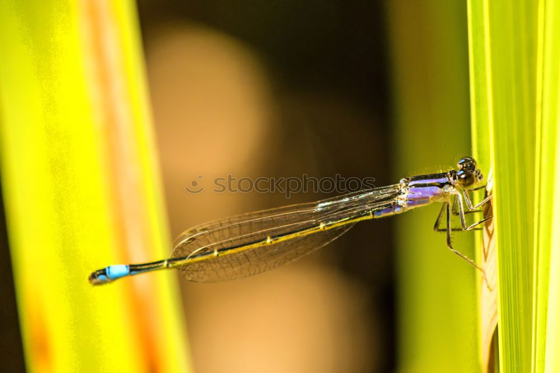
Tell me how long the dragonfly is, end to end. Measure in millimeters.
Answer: 31
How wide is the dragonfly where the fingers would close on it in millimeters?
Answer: 4
